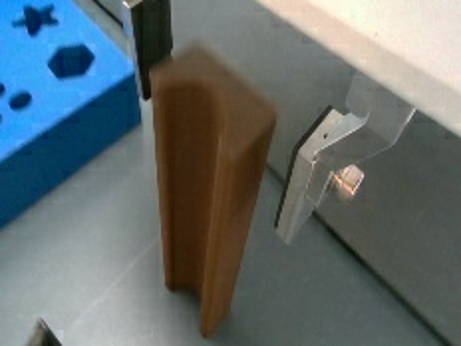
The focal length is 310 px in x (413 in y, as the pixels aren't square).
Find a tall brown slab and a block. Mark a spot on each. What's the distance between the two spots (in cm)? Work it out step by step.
Tall brown slab: pixel (201, 191), depth ≈ 16.9 cm
Block: pixel (40, 90), depth ≈ 26.7 cm
Gap across the image ≈ 15.6 cm
Depth gap = 26.7 - 16.9 = 9.8 cm
Total distance = √(gap across the image² + depth gap²) = √(15.6² + 9.8²) = 18.4 cm
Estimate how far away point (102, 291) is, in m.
0.243
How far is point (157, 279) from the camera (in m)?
0.250
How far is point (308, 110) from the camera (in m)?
0.279
